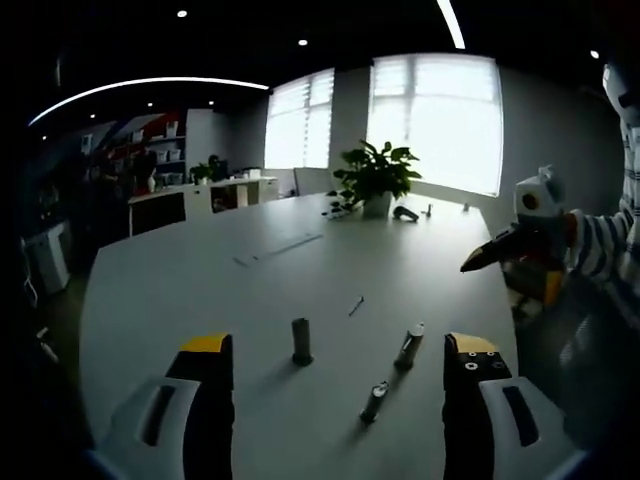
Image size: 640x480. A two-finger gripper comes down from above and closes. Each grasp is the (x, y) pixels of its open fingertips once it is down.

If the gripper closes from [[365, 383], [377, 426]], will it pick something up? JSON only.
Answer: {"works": true}

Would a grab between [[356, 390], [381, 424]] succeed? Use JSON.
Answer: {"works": true}

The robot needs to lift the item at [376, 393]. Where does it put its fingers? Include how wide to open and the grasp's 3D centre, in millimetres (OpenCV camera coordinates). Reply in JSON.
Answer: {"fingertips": [[366, 391], [383, 417]], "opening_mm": 35, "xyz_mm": [37, 148, 153]}

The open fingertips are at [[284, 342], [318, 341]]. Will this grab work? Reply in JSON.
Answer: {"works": true}

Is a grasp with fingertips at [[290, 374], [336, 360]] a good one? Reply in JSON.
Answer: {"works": false, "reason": "misses"}

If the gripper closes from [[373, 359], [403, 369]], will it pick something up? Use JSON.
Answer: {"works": false, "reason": "misses"}

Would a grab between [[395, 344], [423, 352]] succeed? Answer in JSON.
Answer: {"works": true}

